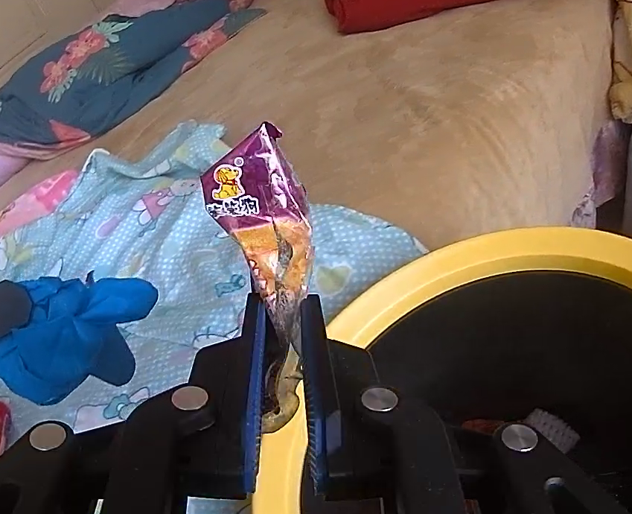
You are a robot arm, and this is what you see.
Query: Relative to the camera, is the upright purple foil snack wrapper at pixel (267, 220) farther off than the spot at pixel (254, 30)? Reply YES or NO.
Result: NO.
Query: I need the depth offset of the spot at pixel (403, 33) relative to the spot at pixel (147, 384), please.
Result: 11.1 inches.
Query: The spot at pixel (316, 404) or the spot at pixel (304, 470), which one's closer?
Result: The spot at pixel (316, 404).
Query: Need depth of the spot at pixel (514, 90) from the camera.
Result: 17.3 inches.
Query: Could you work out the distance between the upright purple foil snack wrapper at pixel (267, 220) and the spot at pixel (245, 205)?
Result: 0.3 inches.
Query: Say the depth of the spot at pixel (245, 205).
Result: 4.9 inches.
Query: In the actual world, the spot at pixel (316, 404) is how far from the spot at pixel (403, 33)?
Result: 26.1 inches.
